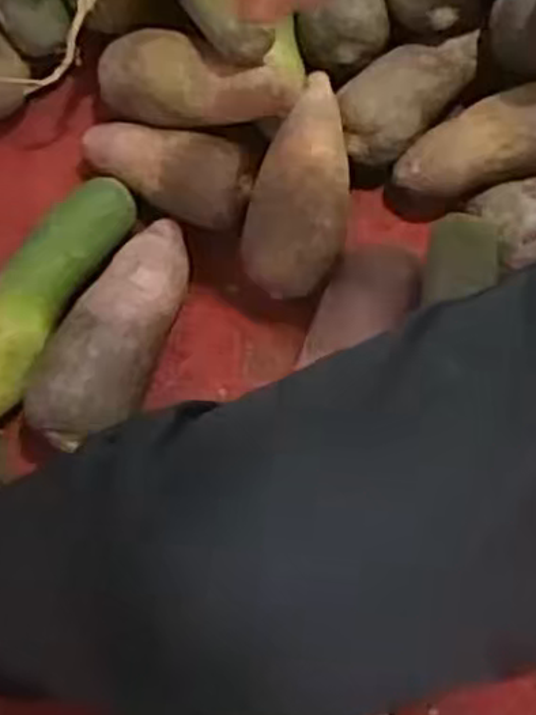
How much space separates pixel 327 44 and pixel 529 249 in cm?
21.6

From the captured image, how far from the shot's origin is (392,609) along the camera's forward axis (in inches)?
11.21

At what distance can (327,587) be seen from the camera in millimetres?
280

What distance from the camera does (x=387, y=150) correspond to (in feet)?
2.227

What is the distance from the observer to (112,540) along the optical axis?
0.901 feet

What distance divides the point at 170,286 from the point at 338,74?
0.207m

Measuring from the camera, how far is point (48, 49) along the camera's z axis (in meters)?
0.711

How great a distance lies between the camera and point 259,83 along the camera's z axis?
636 millimetres

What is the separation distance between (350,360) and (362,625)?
0.089 metres

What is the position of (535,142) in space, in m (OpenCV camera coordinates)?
(0.192, -0.155, 0.654)

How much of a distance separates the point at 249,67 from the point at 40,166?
7.87 inches

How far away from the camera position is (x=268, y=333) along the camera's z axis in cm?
72.2

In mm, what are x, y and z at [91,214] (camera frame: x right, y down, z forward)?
(-130, -107, 679)

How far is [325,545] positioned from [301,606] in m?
0.019

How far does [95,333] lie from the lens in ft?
2.084

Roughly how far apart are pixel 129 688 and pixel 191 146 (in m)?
0.480

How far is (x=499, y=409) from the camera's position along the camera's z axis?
30.2 cm

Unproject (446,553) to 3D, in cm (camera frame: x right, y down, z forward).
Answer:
(5.5, 6.0, 28.8)
